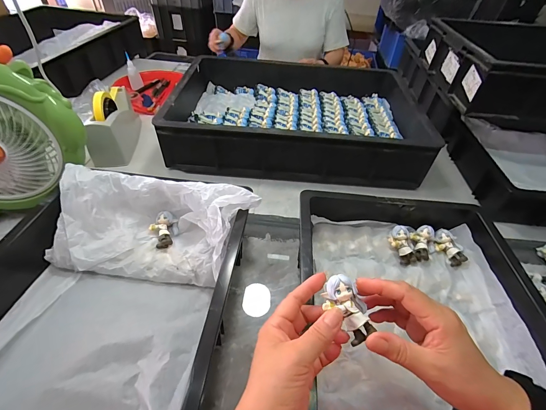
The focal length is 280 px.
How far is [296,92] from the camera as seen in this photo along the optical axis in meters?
0.85

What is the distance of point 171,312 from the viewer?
14.75 inches

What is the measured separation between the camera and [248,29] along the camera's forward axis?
46.45 inches

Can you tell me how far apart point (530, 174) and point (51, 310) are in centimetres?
92.2

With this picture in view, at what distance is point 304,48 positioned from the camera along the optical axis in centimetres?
114.1

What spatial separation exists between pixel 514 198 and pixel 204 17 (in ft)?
7.35

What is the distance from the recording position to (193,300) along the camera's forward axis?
40.4 centimetres

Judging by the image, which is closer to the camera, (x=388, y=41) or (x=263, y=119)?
(x=263, y=119)

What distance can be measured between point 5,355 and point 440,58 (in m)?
1.03

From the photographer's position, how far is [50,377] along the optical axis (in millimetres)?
308

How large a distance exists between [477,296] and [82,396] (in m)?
0.53

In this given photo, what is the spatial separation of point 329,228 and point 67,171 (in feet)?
1.40

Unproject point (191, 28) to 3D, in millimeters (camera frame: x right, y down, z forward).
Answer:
(-600, -1300, 2111)

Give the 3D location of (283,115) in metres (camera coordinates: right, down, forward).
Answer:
(0.027, -0.231, 0.732)

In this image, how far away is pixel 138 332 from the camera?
342 millimetres

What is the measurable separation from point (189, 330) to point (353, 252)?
11.08 inches

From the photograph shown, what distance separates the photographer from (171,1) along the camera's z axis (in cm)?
201.2

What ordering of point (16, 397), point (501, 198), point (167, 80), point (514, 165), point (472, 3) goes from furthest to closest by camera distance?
1. point (472, 3)
2. point (167, 80)
3. point (514, 165)
4. point (501, 198)
5. point (16, 397)

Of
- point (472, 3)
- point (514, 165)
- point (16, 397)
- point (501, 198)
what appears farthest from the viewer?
point (472, 3)

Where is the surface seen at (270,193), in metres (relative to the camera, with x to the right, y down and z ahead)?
(-0.006, -0.025, 0.608)

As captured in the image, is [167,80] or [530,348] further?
[167,80]

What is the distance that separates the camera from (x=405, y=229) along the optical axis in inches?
18.57

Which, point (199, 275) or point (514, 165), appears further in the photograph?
point (514, 165)
